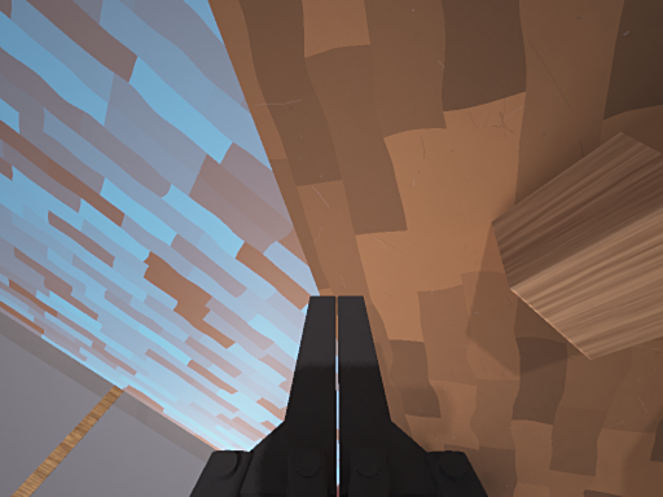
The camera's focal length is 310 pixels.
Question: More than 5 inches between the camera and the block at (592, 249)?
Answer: No.

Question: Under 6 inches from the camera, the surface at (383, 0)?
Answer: Yes.

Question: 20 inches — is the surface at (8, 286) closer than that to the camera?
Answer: Yes.

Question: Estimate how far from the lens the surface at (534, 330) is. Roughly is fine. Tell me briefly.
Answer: Estimated at 7 inches.

